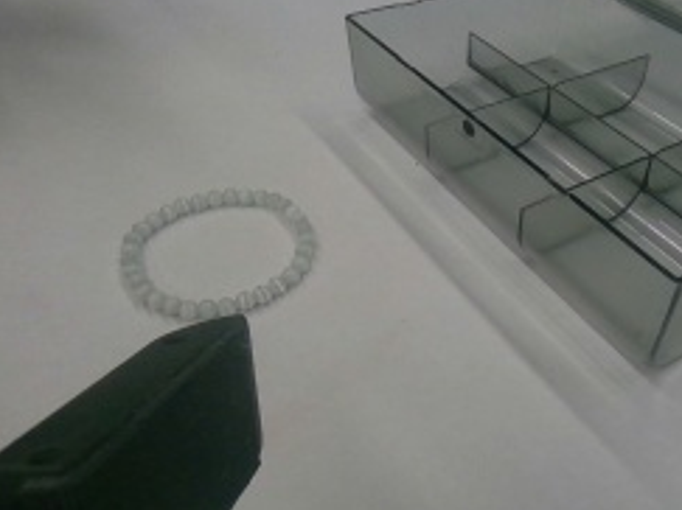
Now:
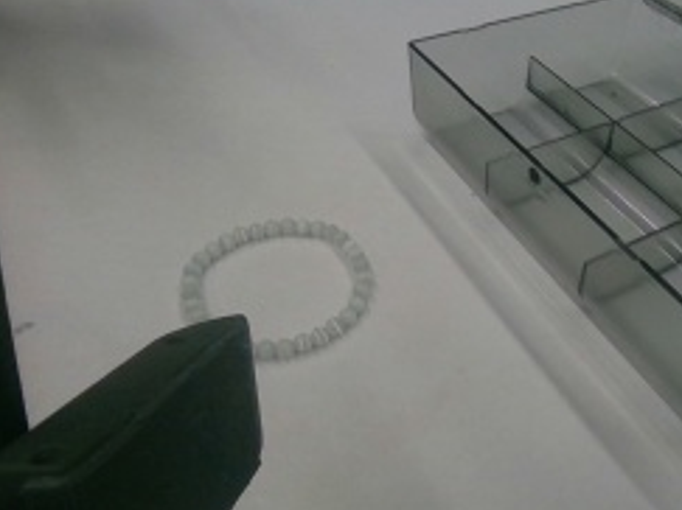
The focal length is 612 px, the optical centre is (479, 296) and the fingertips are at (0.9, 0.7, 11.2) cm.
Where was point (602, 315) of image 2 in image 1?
[544, 265]
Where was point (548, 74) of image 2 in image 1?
[488, 49]
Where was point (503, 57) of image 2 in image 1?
[443, 33]
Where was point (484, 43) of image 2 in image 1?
[422, 18]
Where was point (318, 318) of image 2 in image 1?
[260, 277]
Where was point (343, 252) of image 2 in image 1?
[285, 218]
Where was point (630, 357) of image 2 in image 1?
[573, 302]
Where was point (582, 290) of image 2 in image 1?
[522, 239]
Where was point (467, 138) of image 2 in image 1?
[412, 112]
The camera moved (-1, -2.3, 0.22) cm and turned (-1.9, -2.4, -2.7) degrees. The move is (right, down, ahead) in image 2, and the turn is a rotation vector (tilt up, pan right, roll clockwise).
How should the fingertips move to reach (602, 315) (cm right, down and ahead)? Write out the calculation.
Same point in image 1: (544, 265)
Lens distortion: small
Without the rotation = (544, 265) rotated by (1.9, 2.4, 2.7) degrees = (572, 248)
Shift in y = 248 − 315 = -67 px
Pixels from centre = 248 − 296 = -48 px
Depth = (focal length × move down − pixels from centre × move ahead) / shift = (612 × (-2.3) − (-48) × 0.22) / (-67) = (-1407.6 − (-10.56)) / (-67) = -1397.04 / (-67) = 20.9 cm
Right of the camera = (x − centre x) × depth / focal length = (602 − 479) × 20.9 / 612 = 4.2 cm
Down from the camera = (y − centre y) × depth / focal length = (315 − 296) × 20.9 / 612 = 0.6 cm
Offset = (right, down, depth) − fingertips = (4.2, 0.6, 20.9) − (0.9, 0.7, 11.2) = (3.3, -0.1, 9.7) cm
If I closed now, would that point be between the fingertips? no
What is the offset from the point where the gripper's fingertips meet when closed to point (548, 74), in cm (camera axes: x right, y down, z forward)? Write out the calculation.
Same point in image 1: (488, 49)
Lens distortion: small
Without the rotation = (488, 49) rotated by (1.9, 2.4, 2.7) degrees = (526, 26)
Shift in y = 26 − 74 = -48 px
Pixels from centre = 26 − 296 = -270 px
Depth = (focal length × move down − pixels from centre × move ahead) / shift = (612 × (-2.3) − (-270) × 0.22) / (-48) = (-1407.6 − (-59.4)) / (-48) = -1348.2 / (-48) = 28.1 cm
Right of the camera = (x − centre x) × depth / focal length = (548 − 479) × 28.1 / 612 = 3.2 cm
Down from the camera = (y − centre y) × depth / focal length = (74 − 296) × 28.1 / 612 = -10.2 cm
Offset = (right, down, depth) − fingertips = (3.2, -10.2, 28.1) − (0.9, 0.7, 11.2) = (2.3, -10.9, 16.9) cm
If I closed now, would that point be between the fingertips? no
